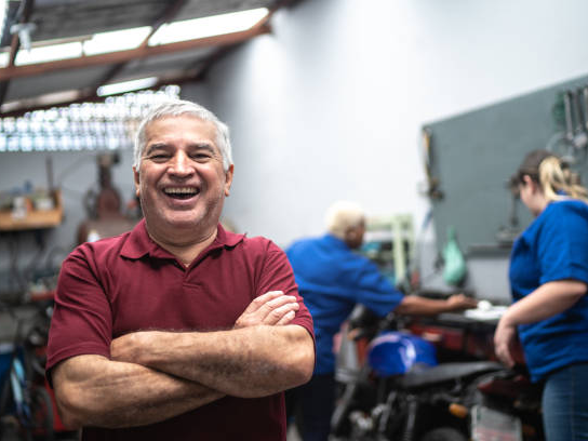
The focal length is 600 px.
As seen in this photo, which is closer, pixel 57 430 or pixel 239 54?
pixel 57 430

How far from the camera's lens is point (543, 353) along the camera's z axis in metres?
2.16

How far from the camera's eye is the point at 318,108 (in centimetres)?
643

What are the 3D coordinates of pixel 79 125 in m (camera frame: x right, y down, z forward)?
(-3.12, -1.38, 8.73)

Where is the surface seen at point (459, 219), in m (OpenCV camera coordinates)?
(1.26, 0.00, 4.62)

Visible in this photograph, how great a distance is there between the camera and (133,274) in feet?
4.59

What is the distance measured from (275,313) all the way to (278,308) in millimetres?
19

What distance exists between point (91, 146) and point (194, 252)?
25.8 ft

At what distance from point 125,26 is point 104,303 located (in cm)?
497

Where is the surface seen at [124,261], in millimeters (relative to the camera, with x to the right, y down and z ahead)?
(-400, 96, 1419)

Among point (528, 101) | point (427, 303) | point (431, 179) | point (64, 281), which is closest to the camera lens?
point (64, 281)

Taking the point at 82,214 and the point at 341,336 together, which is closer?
the point at 341,336

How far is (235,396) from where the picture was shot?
1.31m

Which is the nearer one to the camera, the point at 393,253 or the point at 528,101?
the point at 528,101

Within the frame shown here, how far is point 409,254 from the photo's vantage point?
5.24m

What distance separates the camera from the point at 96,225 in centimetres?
719

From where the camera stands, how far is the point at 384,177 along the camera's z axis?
5.47 metres

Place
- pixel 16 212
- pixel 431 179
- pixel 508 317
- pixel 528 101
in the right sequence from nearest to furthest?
pixel 508 317, pixel 528 101, pixel 431 179, pixel 16 212

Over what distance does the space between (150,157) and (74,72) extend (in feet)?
19.6

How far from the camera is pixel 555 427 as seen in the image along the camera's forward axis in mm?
2094

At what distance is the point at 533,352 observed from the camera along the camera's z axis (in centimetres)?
221

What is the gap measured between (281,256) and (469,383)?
1.99m

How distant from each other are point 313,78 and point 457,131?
2.29 m
